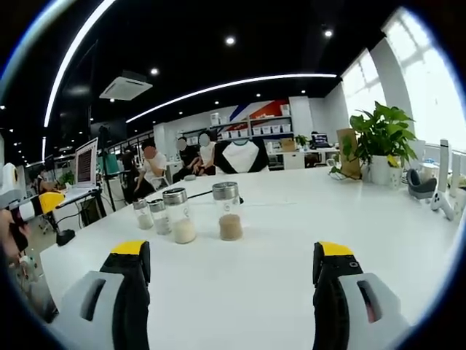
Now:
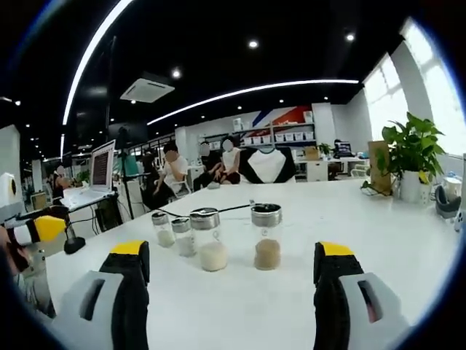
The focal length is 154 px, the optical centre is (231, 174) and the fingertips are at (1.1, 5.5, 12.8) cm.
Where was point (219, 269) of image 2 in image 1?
[189, 241]
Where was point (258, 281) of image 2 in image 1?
[222, 250]
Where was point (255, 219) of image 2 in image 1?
[215, 193]
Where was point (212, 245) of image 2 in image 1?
[183, 221]
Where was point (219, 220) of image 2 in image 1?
[187, 196]
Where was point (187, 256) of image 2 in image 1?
[164, 234]
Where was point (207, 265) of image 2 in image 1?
[179, 239]
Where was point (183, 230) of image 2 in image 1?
[158, 210]
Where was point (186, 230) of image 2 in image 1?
[161, 209]
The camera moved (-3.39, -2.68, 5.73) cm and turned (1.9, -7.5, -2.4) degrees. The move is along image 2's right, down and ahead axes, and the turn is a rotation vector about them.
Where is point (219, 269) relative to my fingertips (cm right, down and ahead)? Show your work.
Same point in image 1: (189, 241)
Lens distortion: too large to triangulate
Depth ≈ 26.2 cm
Right of the camera ≈ -2.4 cm
Down from the camera ≈ 18.8 cm
Offset = (right, down, depth) − fingertips = (-2.4, 18.8, 26.2) − (1.1, 5.5, 12.8) = (-3.5, 13.3, 13.4) cm
Would the fingertips close on that exact spot? no
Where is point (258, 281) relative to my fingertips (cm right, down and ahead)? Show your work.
Same point in image 1: (222, 250)
Lens distortion: too large to triangulate
Depth ≈ 21.8 cm
Right of the camera ≈ 4.6 cm
Down from the camera ≈ 18.8 cm
Offset = (right, down, depth) − fingertips = (4.6, 18.8, 21.8) − (1.1, 5.5, 12.8) = (3.5, 13.3, 9.0) cm
Would the fingertips close on that exact spot? no
